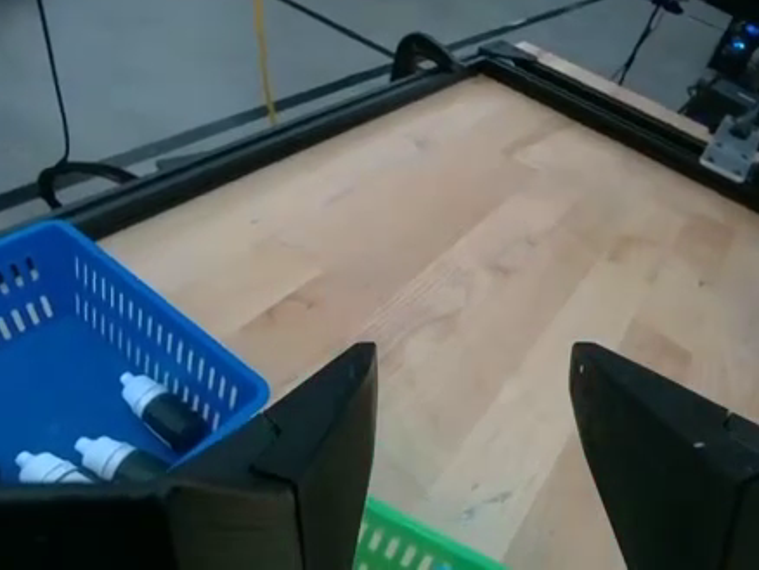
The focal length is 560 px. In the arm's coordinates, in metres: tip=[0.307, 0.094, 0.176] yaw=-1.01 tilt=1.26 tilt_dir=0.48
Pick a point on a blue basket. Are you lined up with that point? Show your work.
Blue basket: pixel (54, 345)
Where the gripper would land if lowered vertically: below the picture
Error right in the picture ≈ -0.160 m
Error up in the picture ≈ 0.123 m
Picture right, in the arm's axes = (cos(yaw), sin(yaw)) = (cos(-1.01), sin(-1.01)) = (0.532, -0.847)
Picture up, in the arm's axes = (-sin(yaw), cos(yaw)) = (0.847, 0.532)
Move = error right · picture right + error up · picture up = -0.160 · (0.532, -0.847) + 0.123 · (0.847, 0.532) = (0.019, 0.201) m
New position = tip + move = (0.307, 0.094) + (0.019, 0.201) = (0.326, 0.295) m
Distance to move = √(0.019² + 0.201²) = 0.202 m
Lined up (within 0.02 m)? 0.202 ≥ 0.02, so no
